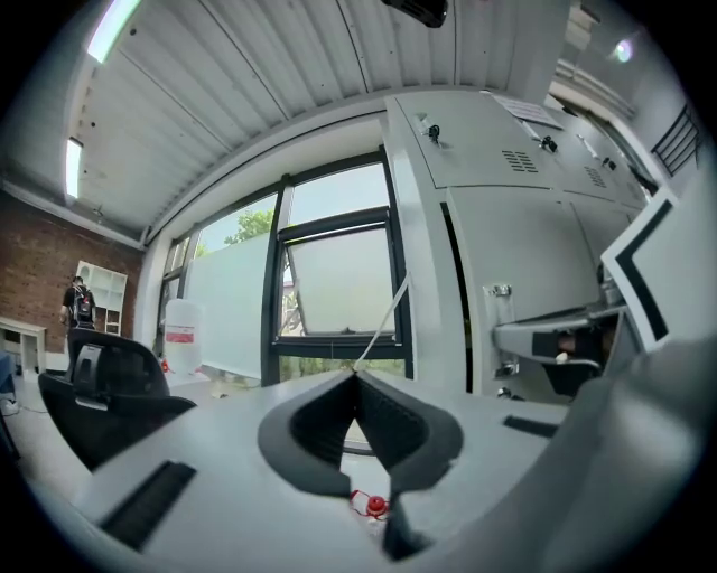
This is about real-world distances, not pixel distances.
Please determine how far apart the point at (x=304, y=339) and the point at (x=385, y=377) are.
1.067 m
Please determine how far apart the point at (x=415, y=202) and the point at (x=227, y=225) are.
2.133 m
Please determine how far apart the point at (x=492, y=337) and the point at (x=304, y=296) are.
1.255 m
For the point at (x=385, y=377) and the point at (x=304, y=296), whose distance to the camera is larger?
the point at (x=304, y=296)
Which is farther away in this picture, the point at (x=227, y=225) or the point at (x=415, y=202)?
the point at (x=227, y=225)
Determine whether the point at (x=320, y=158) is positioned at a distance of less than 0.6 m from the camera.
no
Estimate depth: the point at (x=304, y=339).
1.057 m
